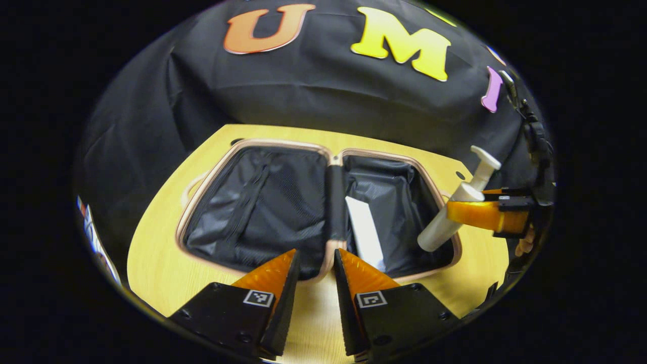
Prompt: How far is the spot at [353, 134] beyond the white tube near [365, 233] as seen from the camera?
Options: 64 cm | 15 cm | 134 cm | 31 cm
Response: 31 cm

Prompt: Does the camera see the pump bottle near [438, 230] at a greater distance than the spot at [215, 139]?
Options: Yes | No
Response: No

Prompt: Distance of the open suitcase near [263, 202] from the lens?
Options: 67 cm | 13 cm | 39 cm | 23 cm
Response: 23 cm

